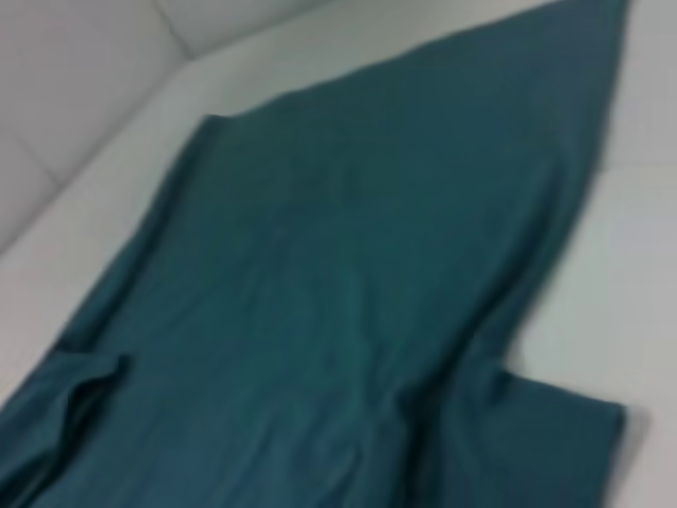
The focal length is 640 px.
Which one is more distant from the lens: pixel (110, 129) or pixel (399, 159)? Answer in a sentence.
Pixel (110, 129) is the farther one.
Which one is more distant from the lens: the shirt @ (318, 297) or pixel (581, 328)? Answer in a sentence.
The shirt @ (318, 297) is the farther one.
Which one is more distant from the lens: pixel (546, 291) or pixel (204, 327)? Answer in a sentence.
Pixel (204, 327) is the farther one.
If I'm looking through this camera, how far away is pixel (610, 330)? A rough figure will do. Tell me briefly.
Looks like 31 centimeters.
how far pixel (581, 328) from the shirt @ (318, 297)
A rough figure will do. Tell me briefly.
Roughly 19 centimeters in a straight line.
